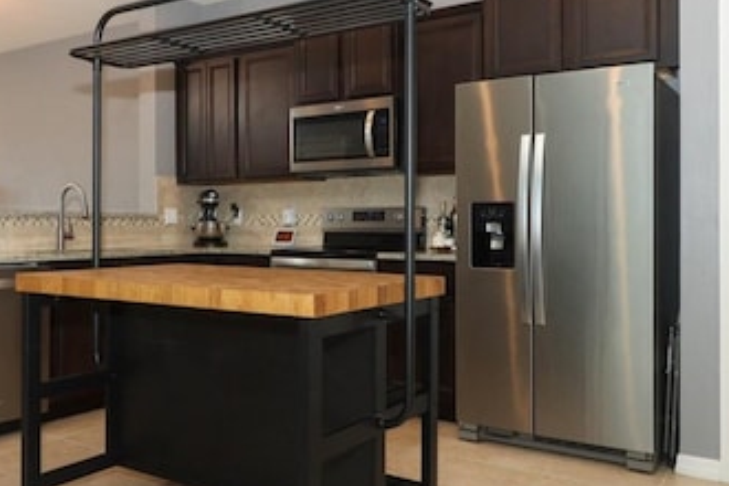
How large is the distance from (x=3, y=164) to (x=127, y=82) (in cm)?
210

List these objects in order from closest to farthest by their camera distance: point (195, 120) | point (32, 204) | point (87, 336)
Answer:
point (87, 336), point (195, 120), point (32, 204)

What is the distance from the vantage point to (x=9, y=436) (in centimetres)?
363

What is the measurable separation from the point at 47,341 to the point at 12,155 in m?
3.70

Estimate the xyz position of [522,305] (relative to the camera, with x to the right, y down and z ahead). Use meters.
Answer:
(0.73, 0.30, 3.57)

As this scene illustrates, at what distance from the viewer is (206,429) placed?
103 inches

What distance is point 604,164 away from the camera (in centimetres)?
338

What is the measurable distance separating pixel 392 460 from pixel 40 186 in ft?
15.6

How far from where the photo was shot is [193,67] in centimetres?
548

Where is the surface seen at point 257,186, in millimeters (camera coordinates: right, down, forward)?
(-835, -434, 5597)

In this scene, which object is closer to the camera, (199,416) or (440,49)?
(199,416)

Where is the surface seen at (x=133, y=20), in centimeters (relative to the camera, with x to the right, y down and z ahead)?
(-187, -179, 578)

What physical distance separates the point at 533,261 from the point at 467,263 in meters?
0.35

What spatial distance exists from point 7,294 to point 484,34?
2837mm

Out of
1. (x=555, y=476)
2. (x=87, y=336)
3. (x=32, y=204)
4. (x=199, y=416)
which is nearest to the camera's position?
(x=199, y=416)

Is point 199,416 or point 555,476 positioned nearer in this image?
point 199,416

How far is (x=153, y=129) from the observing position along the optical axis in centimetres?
546

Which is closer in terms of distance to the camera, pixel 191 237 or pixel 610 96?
pixel 610 96

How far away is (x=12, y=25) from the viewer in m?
6.03

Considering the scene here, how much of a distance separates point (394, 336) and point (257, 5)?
2.93m

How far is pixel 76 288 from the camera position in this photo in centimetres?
232

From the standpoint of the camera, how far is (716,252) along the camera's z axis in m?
3.19

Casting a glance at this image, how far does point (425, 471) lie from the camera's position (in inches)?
98.3
